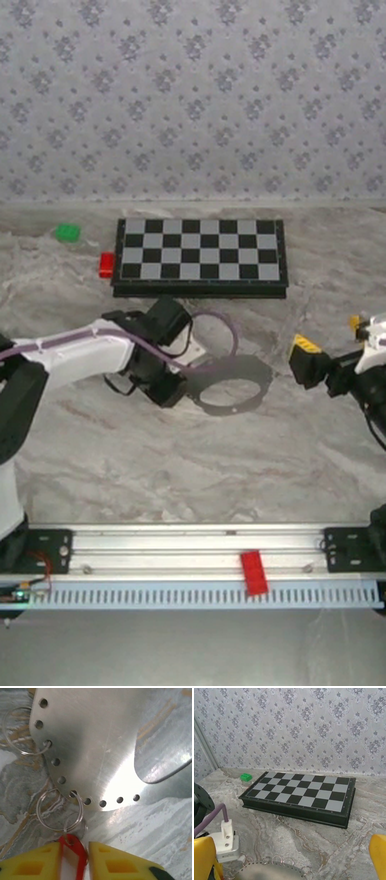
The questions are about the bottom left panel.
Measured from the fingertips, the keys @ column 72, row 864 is 0.3 inches away.
